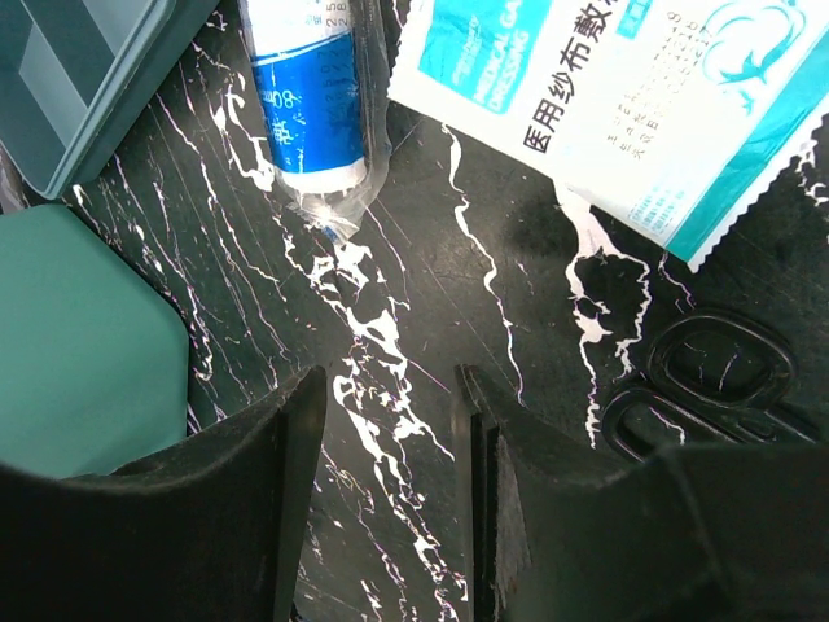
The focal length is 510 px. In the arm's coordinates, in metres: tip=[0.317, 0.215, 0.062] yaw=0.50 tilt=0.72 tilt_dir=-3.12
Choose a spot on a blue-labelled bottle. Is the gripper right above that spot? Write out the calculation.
Blue-labelled bottle: pixel (301, 42)
Spot straight below the gripper: (470, 307)
Error right in the image ~ -0.044 m
Error up in the image ~ 0.082 m
Image right, in the arm's axes = (cos(yaw), sin(yaw)) = (cos(0.50), sin(0.50)) = (0.878, 0.479)
Image up, in the arm's axes = (-sin(yaw), cos(yaw)) = (-0.479, 0.878)
Move = error right * image right + error up * image up = -0.044 * (0.878, 0.479) + 0.082 * (-0.479, 0.878) = (-0.078, 0.051) m
Target = tip + move = (0.317, 0.215) + (-0.078, 0.051) = (0.239, 0.266) m
Distance to move = sqrt((-0.078)**2 + 0.051**2) = 0.093 m
Lined up (within 0.02 m)? 0.093 >= 0.02, so no
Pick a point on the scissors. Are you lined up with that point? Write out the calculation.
Scissors: pixel (753, 415)
Spot straight below the gripper: (470, 307)
Error right in the image ~ 0.089 m
Error up in the image ~ 0.000 m
Image right, in the arm's axes = (cos(yaw), sin(yaw)) = (cos(0.50), sin(0.50)) = (0.878, 0.479)
Image up, in the arm's axes = (-sin(yaw), cos(yaw)) = (-0.479, 0.878)
Move = error right * image right + error up * image up = 0.089 * (0.878, 0.479) + 0.000 * (-0.479, 0.878) = (0.078, 0.043) m
Target = tip + move = (0.317, 0.215) + (0.078, 0.043) = (0.395, 0.258) m
Distance to move = sqrt(0.078**2 + 0.043**2) = 0.089 m
Lined up (within 0.02 m)? 0.089 >= 0.02, so no
